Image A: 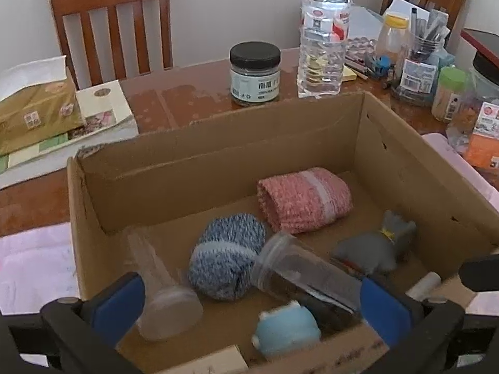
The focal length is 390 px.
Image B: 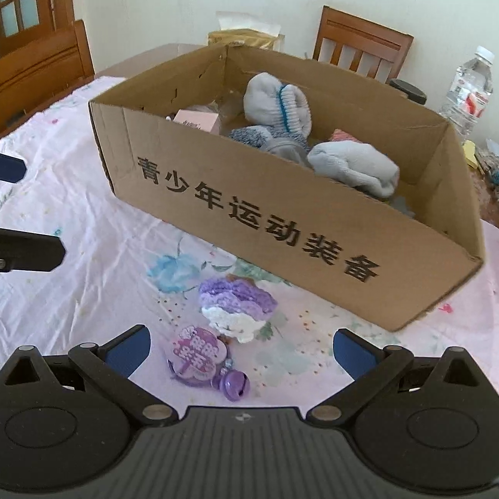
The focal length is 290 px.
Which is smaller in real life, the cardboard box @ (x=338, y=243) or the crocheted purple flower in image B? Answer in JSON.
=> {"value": "crocheted purple flower"}
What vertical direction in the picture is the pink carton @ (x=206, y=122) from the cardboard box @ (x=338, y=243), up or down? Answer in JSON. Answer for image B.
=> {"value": "up"}
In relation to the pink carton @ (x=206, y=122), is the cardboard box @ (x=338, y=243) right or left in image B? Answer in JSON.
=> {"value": "right"}
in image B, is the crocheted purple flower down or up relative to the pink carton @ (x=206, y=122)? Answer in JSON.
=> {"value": "down"}
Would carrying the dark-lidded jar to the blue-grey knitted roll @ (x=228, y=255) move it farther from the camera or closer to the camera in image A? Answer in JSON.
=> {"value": "closer"}
